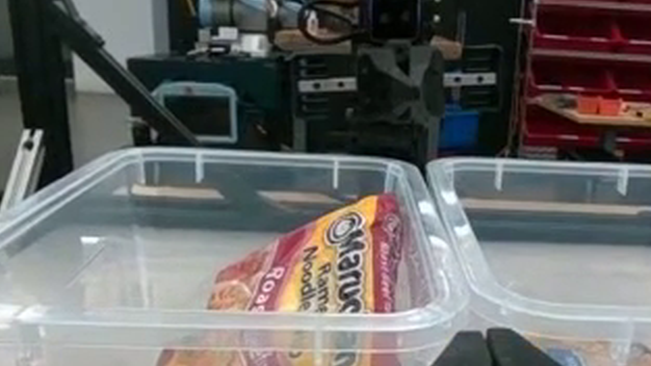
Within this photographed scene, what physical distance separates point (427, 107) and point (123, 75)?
13.36 inches

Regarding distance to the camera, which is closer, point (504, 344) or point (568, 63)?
point (504, 344)

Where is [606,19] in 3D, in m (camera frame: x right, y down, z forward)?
(1.620, -0.942, 3.776)

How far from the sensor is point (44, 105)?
28.99 inches

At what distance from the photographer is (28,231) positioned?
305 mm

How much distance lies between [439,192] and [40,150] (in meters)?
0.52

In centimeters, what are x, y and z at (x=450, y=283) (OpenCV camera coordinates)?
(4.4, 3.5, 23.0)

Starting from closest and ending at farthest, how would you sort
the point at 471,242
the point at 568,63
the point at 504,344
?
the point at 504,344
the point at 471,242
the point at 568,63

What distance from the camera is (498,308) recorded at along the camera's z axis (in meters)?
0.21

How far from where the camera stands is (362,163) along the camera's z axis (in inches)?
16.74

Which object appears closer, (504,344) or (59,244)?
(504,344)

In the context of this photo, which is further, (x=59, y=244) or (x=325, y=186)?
(x=325, y=186)

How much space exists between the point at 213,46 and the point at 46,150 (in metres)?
2.20

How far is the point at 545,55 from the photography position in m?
3.82

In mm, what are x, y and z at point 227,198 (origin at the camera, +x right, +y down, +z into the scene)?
(-59, 11, 433)

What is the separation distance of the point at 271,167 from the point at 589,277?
0.737 feet

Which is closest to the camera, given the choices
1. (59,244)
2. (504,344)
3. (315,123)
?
(504,344)

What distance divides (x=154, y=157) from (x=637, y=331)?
31.2 cm

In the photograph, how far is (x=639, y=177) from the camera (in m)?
0.42

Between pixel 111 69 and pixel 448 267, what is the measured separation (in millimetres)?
563

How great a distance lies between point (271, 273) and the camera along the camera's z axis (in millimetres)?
332

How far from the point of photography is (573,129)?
3.29 meters

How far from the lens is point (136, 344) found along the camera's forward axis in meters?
0.20
